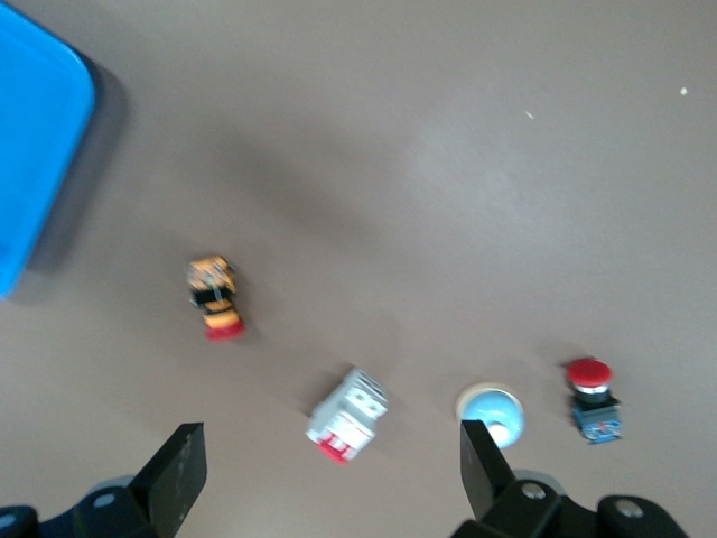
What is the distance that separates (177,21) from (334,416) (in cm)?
37.8

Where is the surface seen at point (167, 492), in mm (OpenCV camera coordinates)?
(-54, 62, 119)

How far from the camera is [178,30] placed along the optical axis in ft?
1.232

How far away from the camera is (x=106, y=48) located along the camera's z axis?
38.3 cm

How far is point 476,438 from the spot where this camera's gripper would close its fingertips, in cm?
5.7

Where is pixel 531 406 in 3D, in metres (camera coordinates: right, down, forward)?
(0.178, 0.142, 0.451)

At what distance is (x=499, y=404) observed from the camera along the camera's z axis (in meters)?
0.423

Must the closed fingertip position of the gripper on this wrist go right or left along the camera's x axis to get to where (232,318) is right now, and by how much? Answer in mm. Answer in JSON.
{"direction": "left", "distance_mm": 113}

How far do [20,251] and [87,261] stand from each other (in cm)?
5.5

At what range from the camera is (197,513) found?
0.518 m

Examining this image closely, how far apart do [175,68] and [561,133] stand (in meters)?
0.348

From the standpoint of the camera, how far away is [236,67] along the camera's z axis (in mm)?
381

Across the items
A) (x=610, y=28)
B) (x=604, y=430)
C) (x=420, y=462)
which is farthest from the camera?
(x=420, y=462)

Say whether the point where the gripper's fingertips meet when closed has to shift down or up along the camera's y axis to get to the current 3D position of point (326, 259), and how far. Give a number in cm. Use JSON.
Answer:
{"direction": "up", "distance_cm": 7.1}

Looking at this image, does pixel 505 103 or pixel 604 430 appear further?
pixel 604 430

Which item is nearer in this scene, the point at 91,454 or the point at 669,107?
the point at 669,107

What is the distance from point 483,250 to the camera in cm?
41.1

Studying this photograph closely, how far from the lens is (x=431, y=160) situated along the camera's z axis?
1.286 feet

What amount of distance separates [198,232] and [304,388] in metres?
0.194

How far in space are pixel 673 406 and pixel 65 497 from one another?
2.298ft

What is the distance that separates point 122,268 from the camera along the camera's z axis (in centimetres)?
43.8

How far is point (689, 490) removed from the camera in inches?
18.29

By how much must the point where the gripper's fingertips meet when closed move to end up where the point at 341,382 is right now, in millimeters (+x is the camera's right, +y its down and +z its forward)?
(-10, 58, 293)

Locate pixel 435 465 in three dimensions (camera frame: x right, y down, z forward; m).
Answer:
(0.082, 0.216, 0.478)

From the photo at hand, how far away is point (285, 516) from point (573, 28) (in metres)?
0.580

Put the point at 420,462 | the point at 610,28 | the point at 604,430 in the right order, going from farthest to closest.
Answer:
the point at 420,462 → the point at 604,430 → the point at 610,28
